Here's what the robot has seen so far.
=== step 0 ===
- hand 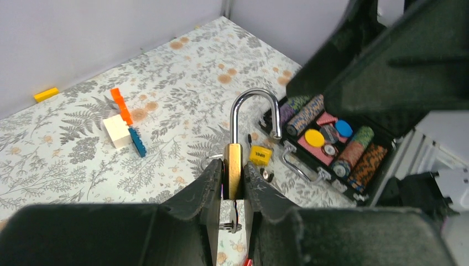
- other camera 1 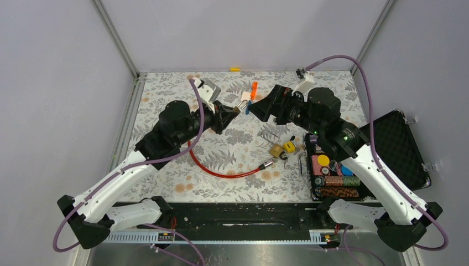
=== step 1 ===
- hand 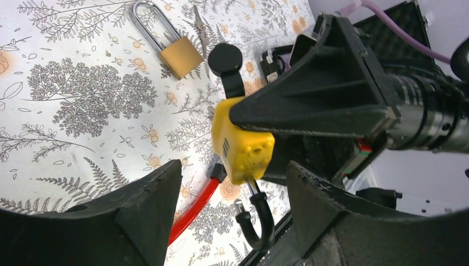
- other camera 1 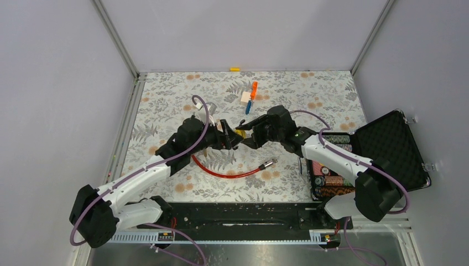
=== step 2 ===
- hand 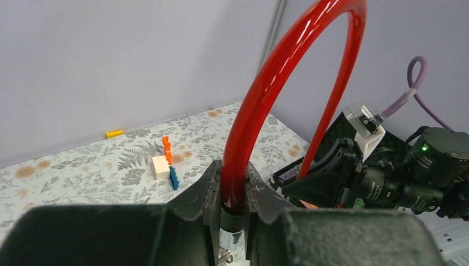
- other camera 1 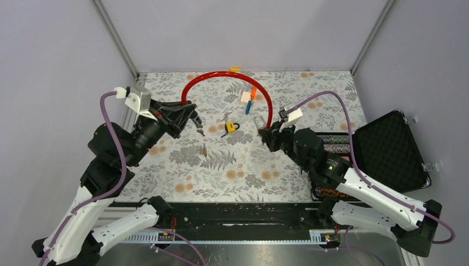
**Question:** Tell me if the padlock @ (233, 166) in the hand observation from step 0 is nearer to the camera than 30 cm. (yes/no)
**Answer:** Yes.

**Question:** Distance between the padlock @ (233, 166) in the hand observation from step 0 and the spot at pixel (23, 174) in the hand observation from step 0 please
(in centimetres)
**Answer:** 53.5

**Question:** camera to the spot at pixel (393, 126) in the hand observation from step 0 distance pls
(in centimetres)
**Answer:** 61.3

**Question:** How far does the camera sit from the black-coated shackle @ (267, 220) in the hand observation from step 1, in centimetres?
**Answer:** 13.4

